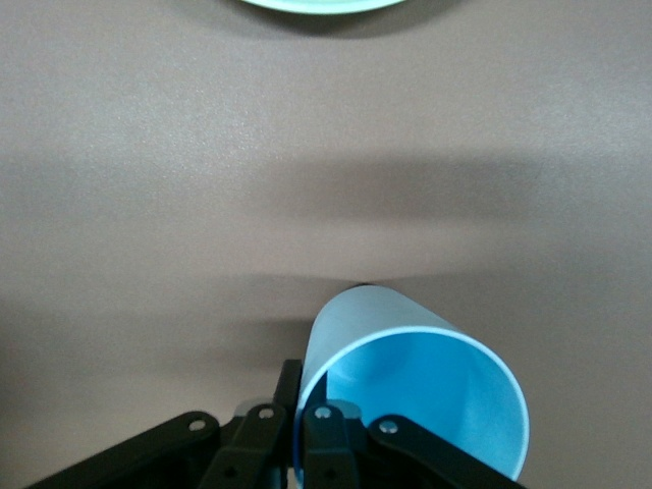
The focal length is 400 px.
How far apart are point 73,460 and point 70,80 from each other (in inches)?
8.19

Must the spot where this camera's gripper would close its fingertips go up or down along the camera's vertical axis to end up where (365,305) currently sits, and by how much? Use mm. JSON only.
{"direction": "up", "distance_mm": 39}

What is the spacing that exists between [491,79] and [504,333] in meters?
0.13

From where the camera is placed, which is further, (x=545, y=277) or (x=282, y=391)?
(x=545, y=277)

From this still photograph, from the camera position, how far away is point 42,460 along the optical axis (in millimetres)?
227

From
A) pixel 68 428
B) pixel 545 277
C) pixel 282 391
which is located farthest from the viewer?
pixel 68 428

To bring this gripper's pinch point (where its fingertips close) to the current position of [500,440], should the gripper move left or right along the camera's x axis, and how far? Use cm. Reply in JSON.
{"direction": "right", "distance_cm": 6.8}

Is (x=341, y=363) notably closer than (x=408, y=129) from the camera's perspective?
No

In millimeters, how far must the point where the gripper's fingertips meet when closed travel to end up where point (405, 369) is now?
60

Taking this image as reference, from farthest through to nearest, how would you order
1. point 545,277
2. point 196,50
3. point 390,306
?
1. point 545,277
2. point 196,50
3. point 390,306

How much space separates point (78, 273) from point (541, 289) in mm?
238

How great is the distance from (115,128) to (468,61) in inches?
6.56

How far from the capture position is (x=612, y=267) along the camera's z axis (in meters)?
0.20

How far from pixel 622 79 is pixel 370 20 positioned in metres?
0.12

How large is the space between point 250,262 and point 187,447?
10.7cm

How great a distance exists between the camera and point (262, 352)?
8.31 inches

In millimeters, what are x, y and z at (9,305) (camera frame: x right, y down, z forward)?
(-168, 30, 206)

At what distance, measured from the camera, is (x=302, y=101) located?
0.18 meters

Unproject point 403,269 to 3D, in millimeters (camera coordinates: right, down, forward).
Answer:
(38, 10, 200)

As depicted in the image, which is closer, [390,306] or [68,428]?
[390,306]

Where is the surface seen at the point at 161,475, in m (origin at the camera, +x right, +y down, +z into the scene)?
(-0.042, 0.057, 0.099)

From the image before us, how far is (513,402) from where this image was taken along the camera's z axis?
12.7cm

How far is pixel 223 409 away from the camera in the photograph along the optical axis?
0.22 meters

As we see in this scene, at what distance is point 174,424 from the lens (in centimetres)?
11.1

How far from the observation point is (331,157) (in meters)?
0.19

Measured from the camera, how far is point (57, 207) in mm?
194

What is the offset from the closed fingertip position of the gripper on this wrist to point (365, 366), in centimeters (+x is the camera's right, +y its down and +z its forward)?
(2.9, -0.1, 4.3)
